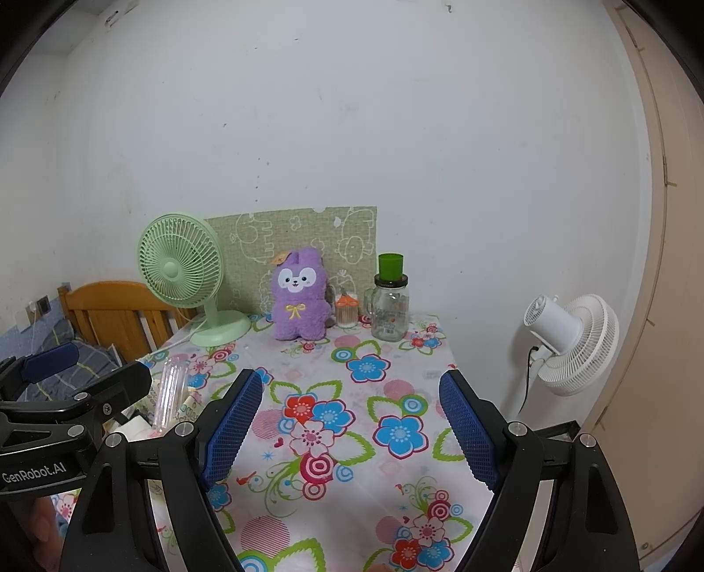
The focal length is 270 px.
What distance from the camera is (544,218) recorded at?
1.933 ft

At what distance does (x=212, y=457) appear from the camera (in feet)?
0.214

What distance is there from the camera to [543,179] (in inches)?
21.55

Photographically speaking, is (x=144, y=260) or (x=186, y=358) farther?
(x=186, y=358)

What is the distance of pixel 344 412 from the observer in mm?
404

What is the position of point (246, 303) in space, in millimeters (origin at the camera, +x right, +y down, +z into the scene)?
(-301, 7, 749)

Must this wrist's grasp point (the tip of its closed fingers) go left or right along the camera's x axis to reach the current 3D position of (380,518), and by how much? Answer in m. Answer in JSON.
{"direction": "right", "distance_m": 0.034}

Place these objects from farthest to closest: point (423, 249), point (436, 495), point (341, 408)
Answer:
1. point (423, 249)
2. point (341, 408)
3. point (436, 495)

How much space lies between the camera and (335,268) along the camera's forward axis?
693 millimetres

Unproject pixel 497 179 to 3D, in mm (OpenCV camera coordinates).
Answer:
(378, -311, 568)

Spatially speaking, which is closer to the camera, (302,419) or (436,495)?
(436,495)

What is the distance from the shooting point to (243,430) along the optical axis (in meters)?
0.092

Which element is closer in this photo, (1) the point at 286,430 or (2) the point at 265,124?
(1) the point at 286,430

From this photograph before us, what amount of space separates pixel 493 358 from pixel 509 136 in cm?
66.1

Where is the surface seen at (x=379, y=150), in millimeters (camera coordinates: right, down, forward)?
(71, -359, 570)

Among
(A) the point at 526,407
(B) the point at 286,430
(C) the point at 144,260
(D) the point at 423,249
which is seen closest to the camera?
(B) the point at 286,430

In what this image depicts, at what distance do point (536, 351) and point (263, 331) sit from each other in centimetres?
71.1

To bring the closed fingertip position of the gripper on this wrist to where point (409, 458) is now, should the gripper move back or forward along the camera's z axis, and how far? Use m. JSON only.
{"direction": "forward", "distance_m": 0.186}

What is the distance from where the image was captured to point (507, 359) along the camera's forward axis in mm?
768

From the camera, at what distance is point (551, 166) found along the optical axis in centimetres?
52.7

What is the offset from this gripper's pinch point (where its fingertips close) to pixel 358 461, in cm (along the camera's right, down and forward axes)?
(1.1, 17.6, 18.7)

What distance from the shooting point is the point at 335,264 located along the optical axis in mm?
689

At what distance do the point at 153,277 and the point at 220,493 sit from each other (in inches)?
17.74

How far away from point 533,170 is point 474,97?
0.819ft

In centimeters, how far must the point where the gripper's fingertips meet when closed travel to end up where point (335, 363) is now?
41.1

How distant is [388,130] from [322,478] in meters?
0.693

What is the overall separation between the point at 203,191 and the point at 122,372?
0.696m
